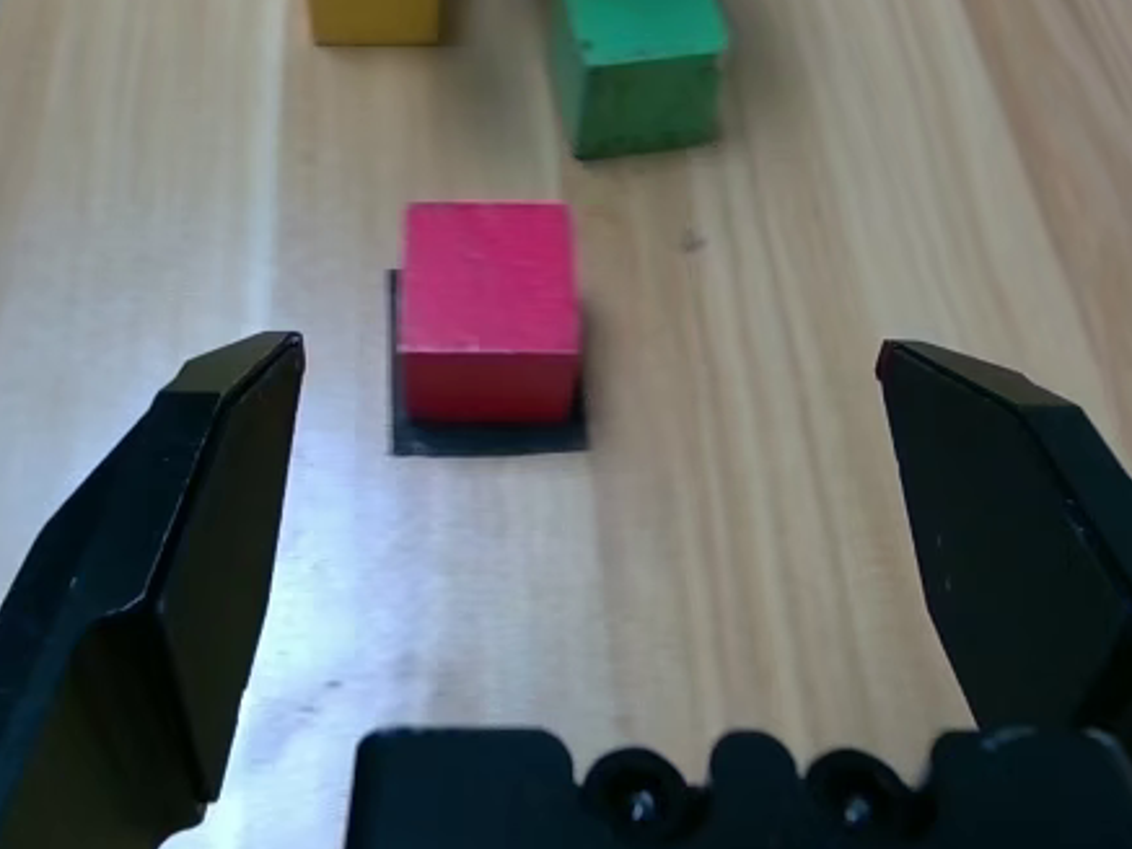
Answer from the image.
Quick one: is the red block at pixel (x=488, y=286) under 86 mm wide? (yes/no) yes
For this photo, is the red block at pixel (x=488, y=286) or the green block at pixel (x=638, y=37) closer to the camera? the red block
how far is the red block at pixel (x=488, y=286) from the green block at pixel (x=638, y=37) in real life 89 mm
